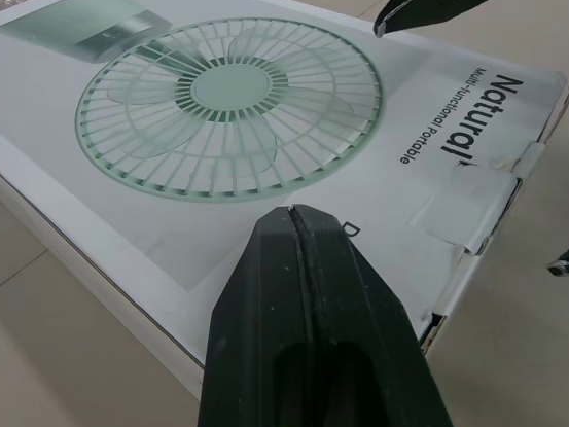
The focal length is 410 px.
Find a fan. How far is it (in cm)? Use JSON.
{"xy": [243, 109], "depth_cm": 14.8}
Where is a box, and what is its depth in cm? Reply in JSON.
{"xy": [140, 119], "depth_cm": 14.7}
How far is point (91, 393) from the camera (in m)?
0.161
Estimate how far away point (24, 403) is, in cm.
16.0
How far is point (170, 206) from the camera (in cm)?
11.9
